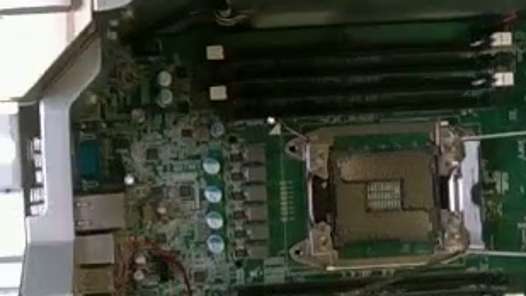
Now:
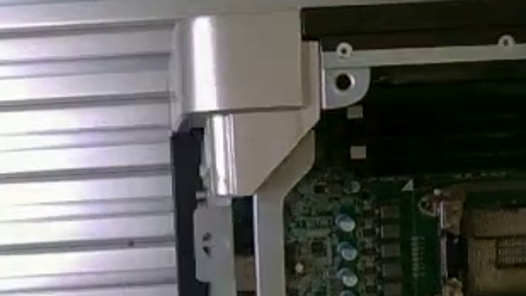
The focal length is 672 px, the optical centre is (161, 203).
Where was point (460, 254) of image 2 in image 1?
[328, 198]
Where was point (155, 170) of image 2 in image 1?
hidden
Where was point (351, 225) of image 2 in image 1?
[216, 167]
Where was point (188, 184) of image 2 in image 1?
hidden
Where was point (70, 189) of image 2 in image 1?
out of view
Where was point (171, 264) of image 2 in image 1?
hidden
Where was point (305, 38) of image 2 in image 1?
out of view
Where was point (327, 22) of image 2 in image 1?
out of view
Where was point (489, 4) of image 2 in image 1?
out of view
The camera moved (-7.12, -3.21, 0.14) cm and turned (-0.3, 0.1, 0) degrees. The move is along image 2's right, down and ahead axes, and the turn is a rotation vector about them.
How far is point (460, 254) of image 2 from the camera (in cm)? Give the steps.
Same point in image 1: (328, 198)
Lens distortion: small
Without the rotation = (328, 198) rotated by (0.3, -0.1, 0) degrees = (327, 194)
Disparity in x = 327 - 460 = -133 px
Pixels from centre = 327 - 161 = 166 px
Depth = (focal length * move right - pixels from centre * move ahead) / disparity = (672 * (-7.12) - 166 * 0.14) / (-133) = (-4784.64 - 23.24) / (-133) = -4807.88 / (-133) = 36.1 cm
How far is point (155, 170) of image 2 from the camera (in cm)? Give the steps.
Same point in image 1: hidden, so can't triangulate
Depth: about 37.6 cm
